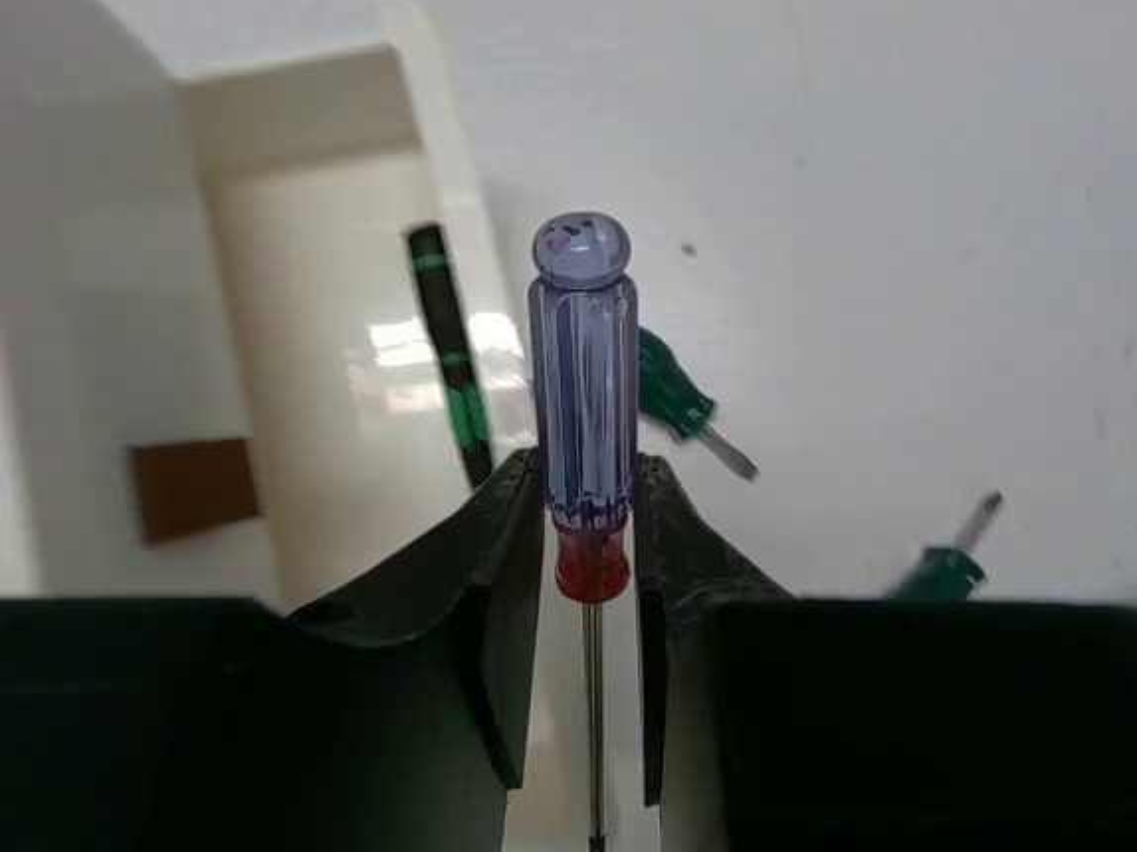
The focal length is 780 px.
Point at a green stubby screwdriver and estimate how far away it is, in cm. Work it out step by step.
Pixel: (670, 401)
Edges: (667, 427), (705, 395)
Apparent span = sqrt((705 - 667)**2 + (427 - 395)**2) = 50 px
Physical span ~ 2.3 cm
Depth = focal length * physical span / apparent span = 780 * 2.3 / 50 = 35.9 cm
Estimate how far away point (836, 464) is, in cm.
38.0
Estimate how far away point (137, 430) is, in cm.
16.1
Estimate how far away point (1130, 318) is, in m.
0.397
